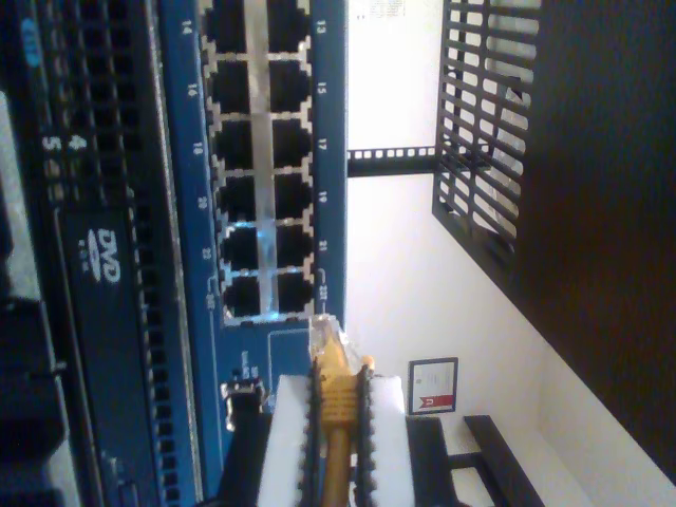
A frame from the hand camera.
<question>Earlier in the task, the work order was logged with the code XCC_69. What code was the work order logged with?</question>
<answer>The work order was logged with the code XCC_69.</answer>
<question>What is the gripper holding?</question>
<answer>It is holding an orange cable with a clear plastic plug at its end.</answer>
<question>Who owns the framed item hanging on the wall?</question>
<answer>Can't tell from the photo.</answer>
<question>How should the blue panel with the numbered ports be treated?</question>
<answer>Gently, without forcing or scraping the ports.</answer>
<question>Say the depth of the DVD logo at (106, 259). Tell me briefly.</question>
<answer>Roughly 0.16 meters from the viewpoint.</answer>
